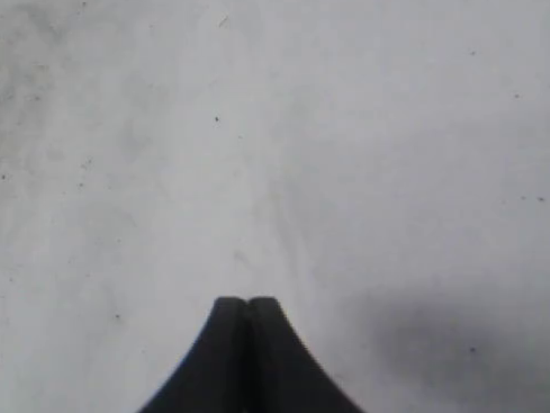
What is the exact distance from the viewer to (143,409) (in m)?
0.076

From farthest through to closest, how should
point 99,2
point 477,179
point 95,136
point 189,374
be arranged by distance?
point 99,2 > point 95,136 > point 477,179 > point 189,374

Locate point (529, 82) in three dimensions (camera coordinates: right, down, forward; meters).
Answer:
(0.068, -0.033, 0.150)

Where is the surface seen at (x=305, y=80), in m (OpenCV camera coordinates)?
(0.010, -0.042, 0.185)

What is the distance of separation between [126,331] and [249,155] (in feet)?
0.248

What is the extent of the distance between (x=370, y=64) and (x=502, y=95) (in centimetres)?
4.1

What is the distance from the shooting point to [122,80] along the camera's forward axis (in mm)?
230

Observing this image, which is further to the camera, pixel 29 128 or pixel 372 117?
pixel 29 128

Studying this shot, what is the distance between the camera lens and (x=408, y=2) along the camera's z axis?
0.569 ft

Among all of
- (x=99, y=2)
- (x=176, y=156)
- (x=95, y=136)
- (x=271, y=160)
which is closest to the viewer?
(x=271, y=160)

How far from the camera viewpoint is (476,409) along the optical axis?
13.7 centimetres

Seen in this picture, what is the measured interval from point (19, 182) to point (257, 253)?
132 millimetres

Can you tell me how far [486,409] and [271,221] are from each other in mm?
78

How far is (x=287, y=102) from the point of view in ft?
0.609

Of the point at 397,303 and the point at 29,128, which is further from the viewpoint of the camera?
the point at 29,128

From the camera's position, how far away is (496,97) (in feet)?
0.502

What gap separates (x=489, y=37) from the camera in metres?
0.158

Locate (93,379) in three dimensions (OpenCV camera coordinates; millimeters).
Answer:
(-64, 61, 196)

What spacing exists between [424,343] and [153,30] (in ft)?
0.538

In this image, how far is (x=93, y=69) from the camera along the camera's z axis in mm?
242

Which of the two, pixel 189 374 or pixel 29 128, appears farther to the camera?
pixel 29 128

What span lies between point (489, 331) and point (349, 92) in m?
0.081

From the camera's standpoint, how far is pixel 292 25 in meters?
0.193
